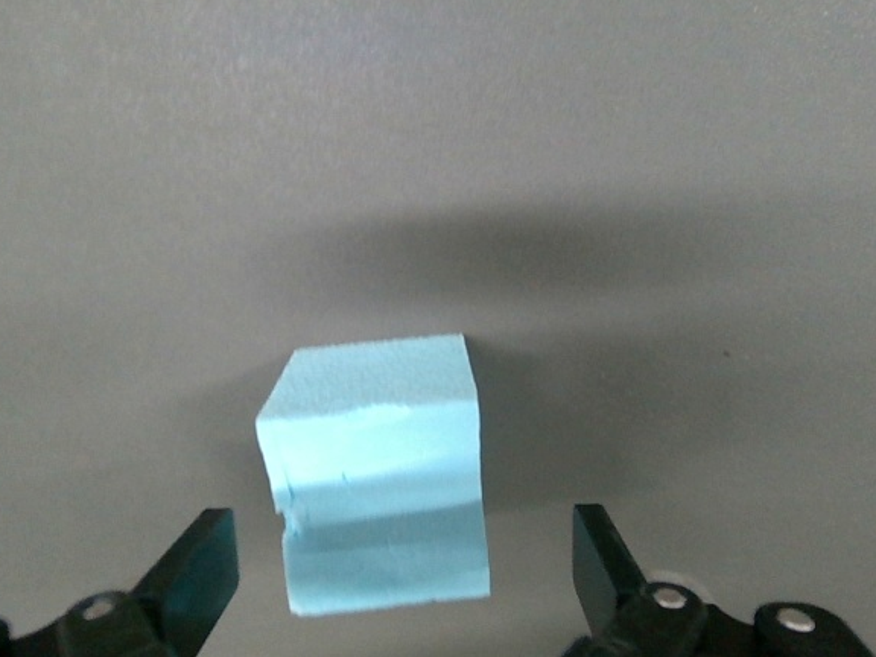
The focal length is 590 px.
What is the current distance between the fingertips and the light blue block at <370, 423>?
It's 0.042 metres.

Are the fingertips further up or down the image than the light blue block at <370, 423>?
In the image, the fingertips appear further down.

